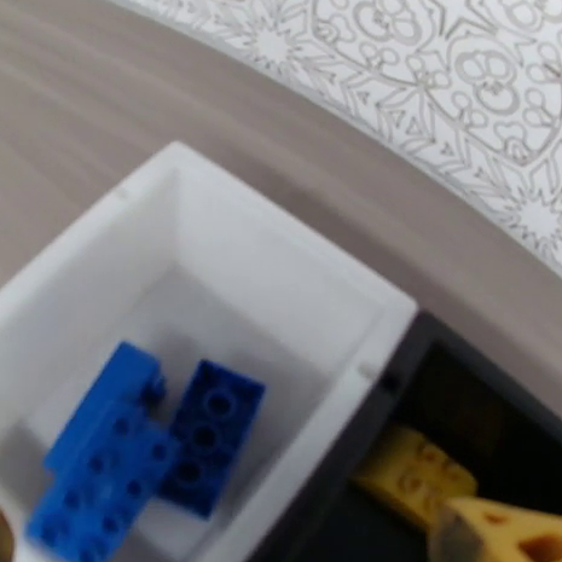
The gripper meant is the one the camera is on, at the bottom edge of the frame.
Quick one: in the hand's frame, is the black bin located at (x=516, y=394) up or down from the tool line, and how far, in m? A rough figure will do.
The up/down move of the end effector in its own frame that lines it up with the black bin located at (x=516, y=394) is 0.03 metres down.
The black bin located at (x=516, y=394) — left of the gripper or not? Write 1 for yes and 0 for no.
0
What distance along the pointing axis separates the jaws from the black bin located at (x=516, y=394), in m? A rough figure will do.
About 0.07 metres.
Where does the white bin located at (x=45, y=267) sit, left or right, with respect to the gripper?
Left, no doubt.
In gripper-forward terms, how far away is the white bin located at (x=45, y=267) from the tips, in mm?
That'd be 102 millimetres.
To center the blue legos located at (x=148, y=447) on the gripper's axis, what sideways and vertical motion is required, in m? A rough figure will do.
Aligning the claw with the blue legos located at (x=148, y=447) in the gripper's frame takes 0.03 metres to the left and 0.06 metres down.
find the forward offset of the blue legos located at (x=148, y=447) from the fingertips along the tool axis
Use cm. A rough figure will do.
Roughly 8 centimetres.
